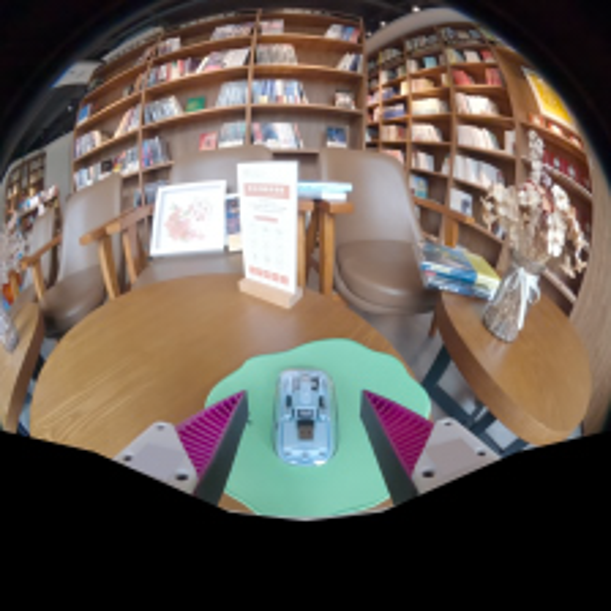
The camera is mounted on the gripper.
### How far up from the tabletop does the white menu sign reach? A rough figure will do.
209 millimetres

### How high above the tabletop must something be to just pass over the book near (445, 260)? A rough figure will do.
49 millimetres

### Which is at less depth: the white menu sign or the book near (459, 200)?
the white menu sign

